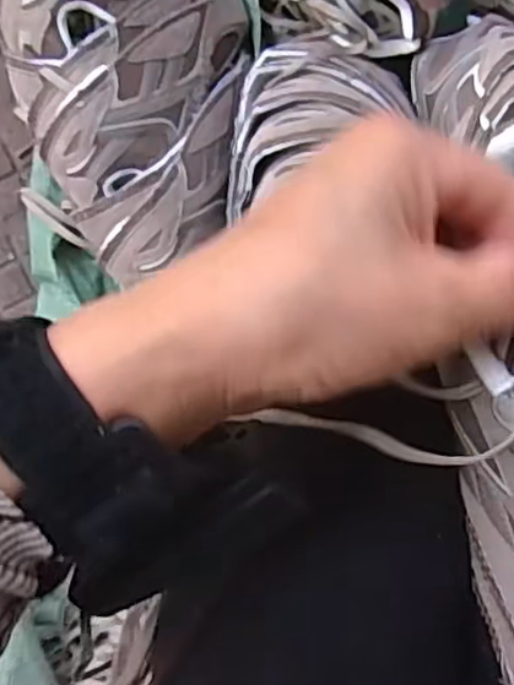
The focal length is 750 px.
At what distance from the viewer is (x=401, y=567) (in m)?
0.308

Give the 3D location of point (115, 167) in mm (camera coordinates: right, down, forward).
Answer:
(-116, -152, 678)

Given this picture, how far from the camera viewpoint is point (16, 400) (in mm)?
177

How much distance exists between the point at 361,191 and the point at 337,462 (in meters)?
0.151

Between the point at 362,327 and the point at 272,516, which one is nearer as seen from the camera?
the point at 362,327

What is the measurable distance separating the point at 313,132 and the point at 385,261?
469 millimetres

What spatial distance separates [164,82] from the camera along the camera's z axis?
2.244ft

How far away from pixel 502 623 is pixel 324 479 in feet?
0.303

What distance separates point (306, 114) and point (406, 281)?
48.4cm

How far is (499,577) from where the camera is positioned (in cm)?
28.6

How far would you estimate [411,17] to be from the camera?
0.639 meters

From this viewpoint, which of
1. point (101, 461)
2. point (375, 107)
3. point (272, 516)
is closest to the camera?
point (101, 461)

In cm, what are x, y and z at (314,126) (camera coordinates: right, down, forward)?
(5.1, -18.0, 62.9)

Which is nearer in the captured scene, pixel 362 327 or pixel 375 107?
pixel 362 327

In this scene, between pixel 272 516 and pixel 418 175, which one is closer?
pixel 418 175

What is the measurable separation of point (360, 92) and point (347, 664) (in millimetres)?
515

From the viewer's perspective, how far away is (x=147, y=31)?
0.674m

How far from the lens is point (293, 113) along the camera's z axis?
63.7 cm

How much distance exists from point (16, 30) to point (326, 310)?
2.095 ft

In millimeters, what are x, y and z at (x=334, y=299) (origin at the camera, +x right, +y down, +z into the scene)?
(20, -10, 181)

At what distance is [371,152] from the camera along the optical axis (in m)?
0.193

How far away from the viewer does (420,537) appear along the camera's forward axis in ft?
1.015

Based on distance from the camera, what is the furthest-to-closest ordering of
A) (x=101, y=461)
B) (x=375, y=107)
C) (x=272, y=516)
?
(x=375, y=107), (x=272, y=516), (x=101, y=461)
